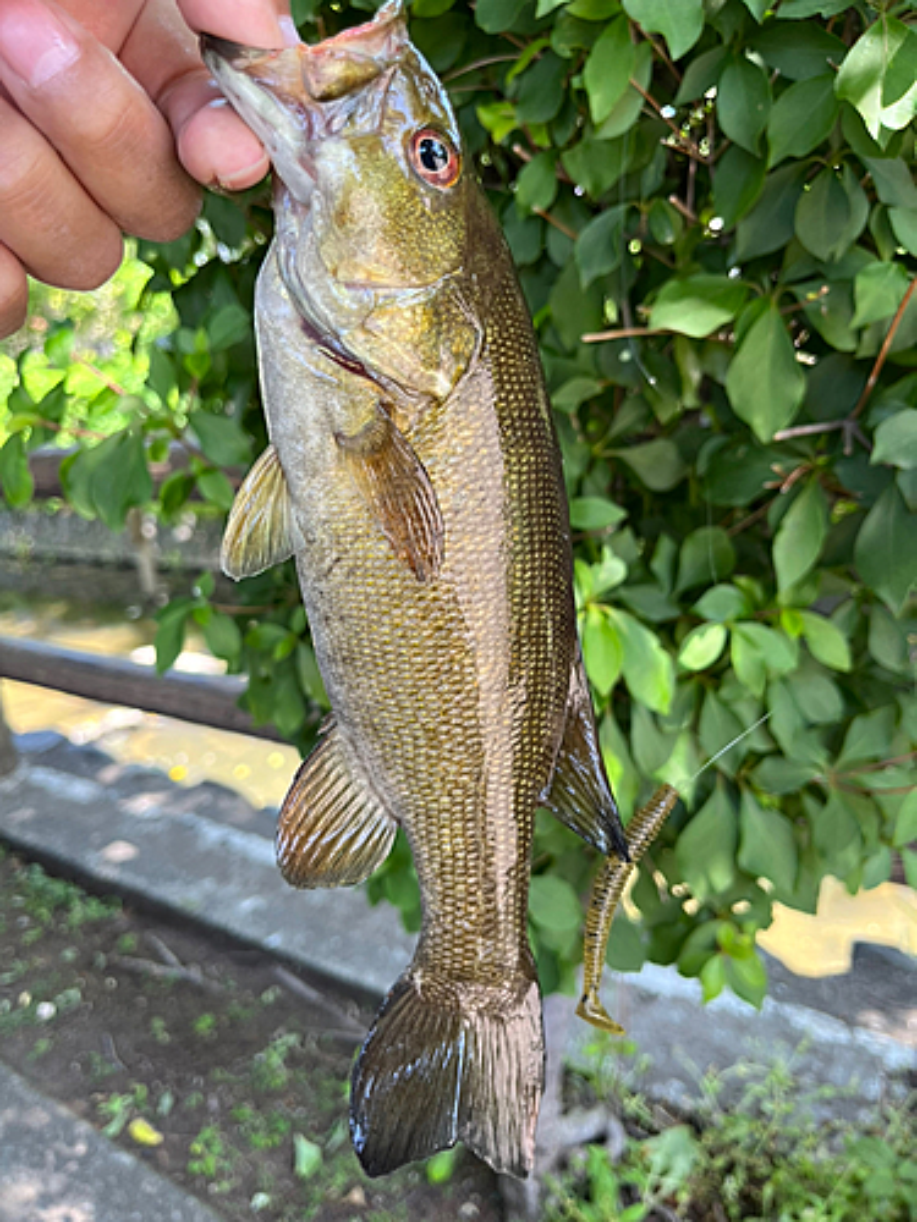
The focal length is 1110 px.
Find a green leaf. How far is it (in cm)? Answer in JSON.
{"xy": [766, 377], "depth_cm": 34.1}
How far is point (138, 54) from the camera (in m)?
0.29
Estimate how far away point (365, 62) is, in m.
0.26
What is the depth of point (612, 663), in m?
0.37
